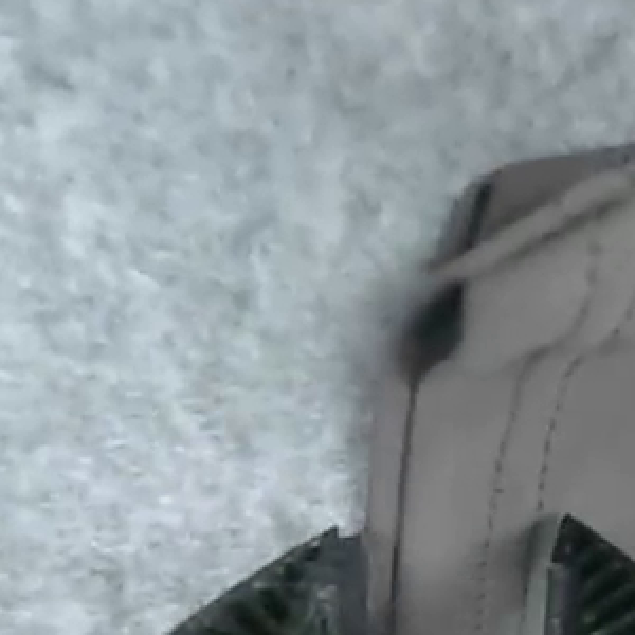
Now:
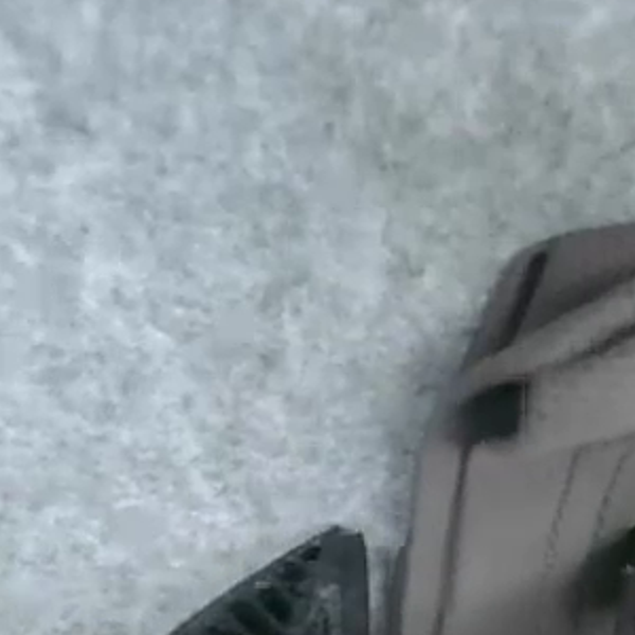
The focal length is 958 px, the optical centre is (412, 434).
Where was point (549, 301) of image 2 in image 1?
[491, 226]
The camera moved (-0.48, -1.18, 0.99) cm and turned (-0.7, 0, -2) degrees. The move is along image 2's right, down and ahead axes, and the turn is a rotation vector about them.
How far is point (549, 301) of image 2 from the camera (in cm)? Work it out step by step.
In image 1: (491, 226)
Lens distortion: small
Corrected for the turn = (491, 226) rotated by (0.7, 0, 2) degrees = (499, 217)
Parallax in y = 217 − 301 = -84 px
Pixels from centre = 217 − 434 = -217 px
Depth = (focal length × move down − pixels from centre × move ahead) / parallax = (958 × (-1.18) − (-217) × 0.99) / (-84) = (-1130.44 − (-214.83)) / (-84) = -915.61 / (-84) = 10.9 cm
